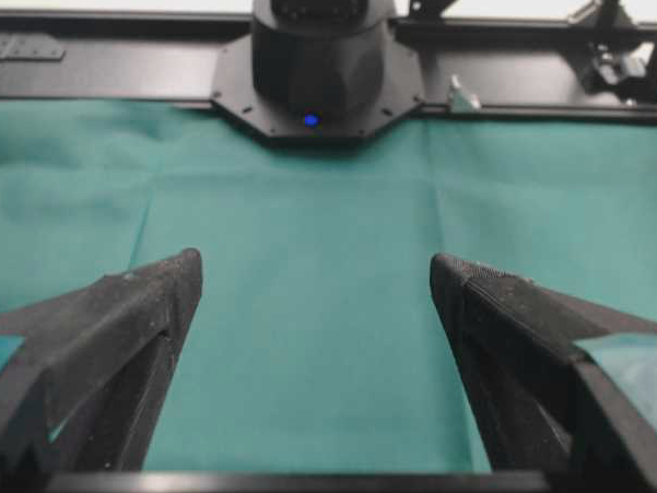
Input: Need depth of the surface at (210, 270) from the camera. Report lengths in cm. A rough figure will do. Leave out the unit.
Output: 51
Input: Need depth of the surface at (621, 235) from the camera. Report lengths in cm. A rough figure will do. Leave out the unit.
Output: 55
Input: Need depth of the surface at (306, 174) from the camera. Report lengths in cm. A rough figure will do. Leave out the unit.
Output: 59
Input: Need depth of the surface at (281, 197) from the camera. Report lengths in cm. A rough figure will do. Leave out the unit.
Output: 56
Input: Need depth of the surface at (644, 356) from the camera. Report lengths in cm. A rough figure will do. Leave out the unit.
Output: 10
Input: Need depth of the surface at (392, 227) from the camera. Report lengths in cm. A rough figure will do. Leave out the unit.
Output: 54
